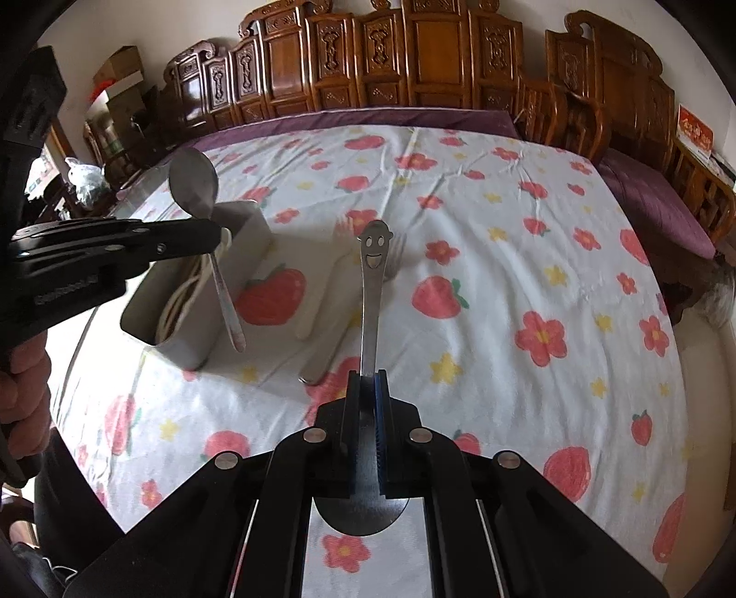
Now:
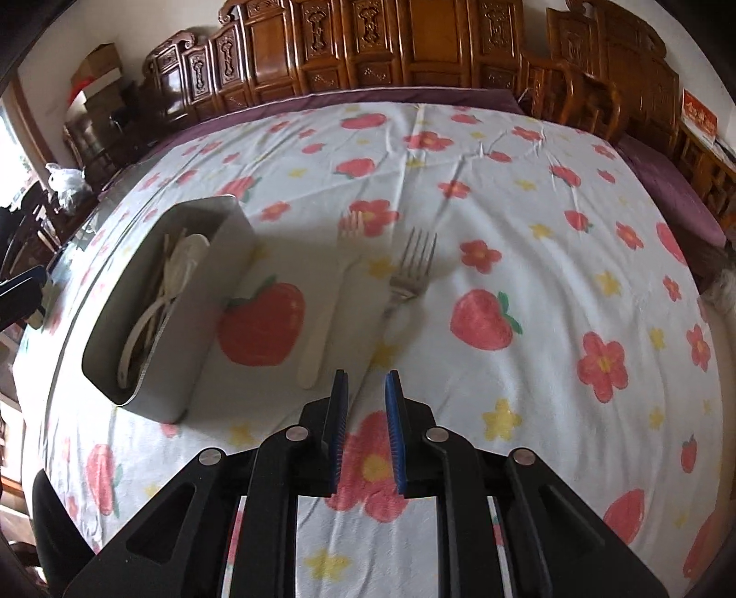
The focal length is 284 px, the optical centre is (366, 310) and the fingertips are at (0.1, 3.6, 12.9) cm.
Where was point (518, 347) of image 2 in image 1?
[463, 317]
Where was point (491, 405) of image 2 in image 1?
[437, 357]
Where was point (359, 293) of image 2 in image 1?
[345, 276]
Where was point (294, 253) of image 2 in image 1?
[300, 248]
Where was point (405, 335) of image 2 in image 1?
[376, 306]
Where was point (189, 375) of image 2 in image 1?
[213, 332]
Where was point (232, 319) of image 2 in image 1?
[249, 293]
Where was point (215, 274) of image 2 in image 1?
[238, 261]
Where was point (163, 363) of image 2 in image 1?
[191, 324]
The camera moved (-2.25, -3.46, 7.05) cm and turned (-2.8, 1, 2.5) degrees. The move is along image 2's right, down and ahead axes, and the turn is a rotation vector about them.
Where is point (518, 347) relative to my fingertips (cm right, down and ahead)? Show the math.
Match in image 1: (463, 317)
Lens distortion: too large to triangulate
Depth ≈ 17.5 cm
Right of the camera ≈ 10.5 cm
Down from the camera ≈ 2.5 cm
Offset = (right, down, depth) − fingertips = (10.5, 2.5, 17.5) − (0.1, 3.6, 12.9) = (10.4, -1.1, 4.6) cm
Would closing now pinch that exact spot? no
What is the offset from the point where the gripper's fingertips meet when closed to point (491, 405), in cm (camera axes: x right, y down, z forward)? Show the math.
Match in image 1: (437, 357)
Lens distortion: too large to triangulate
Depth ≈ 15.9 cm
Right of the camera ≈ 7.8 cm
Down from the camera ≈ 6.0 cm
Offset = (right, down, depth) − fingertips = (7.8, 6.0, 15.9) − (0.1, 3.6, 12.9) = (7.7, 2.4, 3.0) cm
Would closing now pinch that exact spot? no
